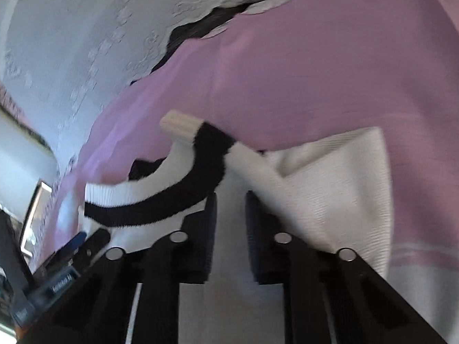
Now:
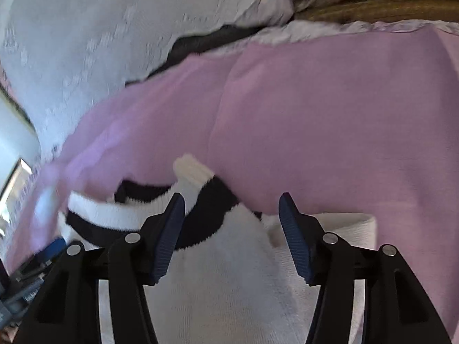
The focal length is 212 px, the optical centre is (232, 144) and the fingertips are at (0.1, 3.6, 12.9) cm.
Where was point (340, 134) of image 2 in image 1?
[330, 65]
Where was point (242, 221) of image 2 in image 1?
[244, 161]
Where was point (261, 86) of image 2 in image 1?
[251, 45]
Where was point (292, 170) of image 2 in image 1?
[292, 106]
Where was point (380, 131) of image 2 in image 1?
[368, 55]
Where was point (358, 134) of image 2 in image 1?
[348, 62]
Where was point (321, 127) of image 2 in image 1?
[312, 63]
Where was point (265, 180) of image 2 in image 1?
[266, 121]
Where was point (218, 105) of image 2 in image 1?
[214, 71]
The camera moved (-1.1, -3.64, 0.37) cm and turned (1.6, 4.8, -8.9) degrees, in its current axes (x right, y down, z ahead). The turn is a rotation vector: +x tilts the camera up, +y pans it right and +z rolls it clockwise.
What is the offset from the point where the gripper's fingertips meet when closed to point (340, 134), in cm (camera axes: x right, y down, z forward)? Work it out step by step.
Same point in image 1: (330, 65)
Lens distortion: too large to triangulate
Depth by eye ≈ 14.0 cm
Right of the camera ≈ 7.8 cm
Down from the camera ≈ -0.8 cm
Offset = (right, down, depth) − fingertips = (7.8, -0.8, 14.0) − (0.1, 3.6, 12.9) = (7.7, -4.4, 1.1) cm
Would the fingertips close on that exact spot? no
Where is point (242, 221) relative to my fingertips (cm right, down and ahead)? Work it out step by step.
Same point in image 1: (244, 161)
Lens distortion: too large to triangulate
Depth by eye ≈ 13.3 cm
Right of the camera ≈ 0.6 cm
Down from the camera ≈ 5.1 cm
Offset = (right, down, depth) − fingertips = (0.6, 5.1, 13.3) − (0.1, 3.6, 12.9) = (0.5, 1.5, 0.4) cm
Would the fingertips close on that exact spot? maybe
